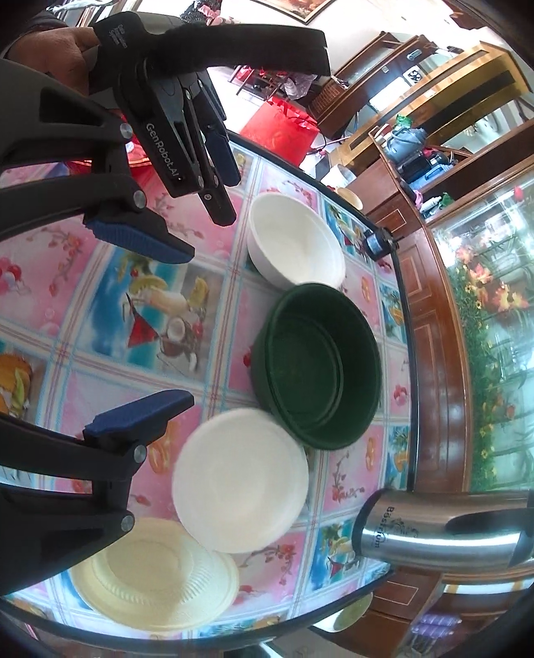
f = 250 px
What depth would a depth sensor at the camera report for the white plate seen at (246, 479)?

211 mm

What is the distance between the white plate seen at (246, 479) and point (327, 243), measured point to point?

311 mm

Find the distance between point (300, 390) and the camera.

286 mm

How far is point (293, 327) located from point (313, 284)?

70 mm

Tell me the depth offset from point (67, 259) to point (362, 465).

110 mm

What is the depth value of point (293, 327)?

308 mm

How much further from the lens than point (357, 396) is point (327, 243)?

46 mm

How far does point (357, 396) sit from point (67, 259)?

361 mm

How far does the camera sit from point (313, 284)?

256 mm

